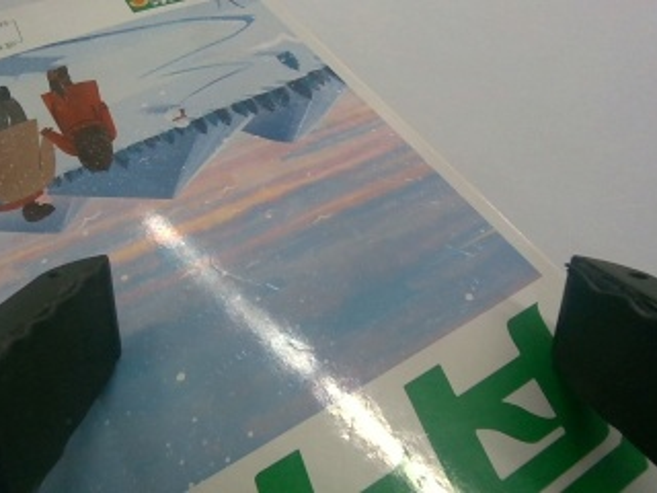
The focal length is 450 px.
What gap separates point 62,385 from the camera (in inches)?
2.47

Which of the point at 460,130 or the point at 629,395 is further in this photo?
the point at 460,130

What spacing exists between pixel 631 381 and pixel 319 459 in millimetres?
53

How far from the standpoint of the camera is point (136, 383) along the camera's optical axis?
0.089 metres

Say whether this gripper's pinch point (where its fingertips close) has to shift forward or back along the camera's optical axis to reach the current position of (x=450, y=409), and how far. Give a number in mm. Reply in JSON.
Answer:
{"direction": "back", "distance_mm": 22}

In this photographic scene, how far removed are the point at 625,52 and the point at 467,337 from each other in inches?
6.54

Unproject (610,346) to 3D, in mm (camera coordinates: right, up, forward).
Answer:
(45, -16, 75)

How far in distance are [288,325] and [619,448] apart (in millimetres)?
68

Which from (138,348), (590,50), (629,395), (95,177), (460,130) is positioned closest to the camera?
(629,395)

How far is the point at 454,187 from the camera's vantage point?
0.124 m

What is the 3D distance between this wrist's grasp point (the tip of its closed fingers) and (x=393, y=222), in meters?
0.021

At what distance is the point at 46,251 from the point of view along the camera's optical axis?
105 mm

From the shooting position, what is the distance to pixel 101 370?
0.258 feet

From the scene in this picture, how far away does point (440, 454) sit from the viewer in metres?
0.086

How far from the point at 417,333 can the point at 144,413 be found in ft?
0.194

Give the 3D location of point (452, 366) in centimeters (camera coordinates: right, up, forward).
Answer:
(2.6, -2.5, 9.6)

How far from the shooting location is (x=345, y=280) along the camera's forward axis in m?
0.105

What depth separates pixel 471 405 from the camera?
9.1cm

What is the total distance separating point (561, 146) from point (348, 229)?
0.092 metres

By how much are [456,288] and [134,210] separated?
83 mm

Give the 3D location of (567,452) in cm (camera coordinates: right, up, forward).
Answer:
(4.5, -3.9, 8.8)

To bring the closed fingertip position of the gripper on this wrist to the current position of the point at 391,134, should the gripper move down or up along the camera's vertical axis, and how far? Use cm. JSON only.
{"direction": "up", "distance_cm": 4.0}

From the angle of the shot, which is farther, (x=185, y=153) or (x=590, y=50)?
(x=590, y=50)

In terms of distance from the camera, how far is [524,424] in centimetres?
9.0

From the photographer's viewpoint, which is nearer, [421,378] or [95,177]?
[421,378]

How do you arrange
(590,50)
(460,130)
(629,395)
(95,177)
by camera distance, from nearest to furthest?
(629,395), (95,177), (460,130), (590,50)

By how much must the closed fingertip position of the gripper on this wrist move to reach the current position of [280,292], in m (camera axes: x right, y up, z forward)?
(-0.011, -0.004, -0.010)
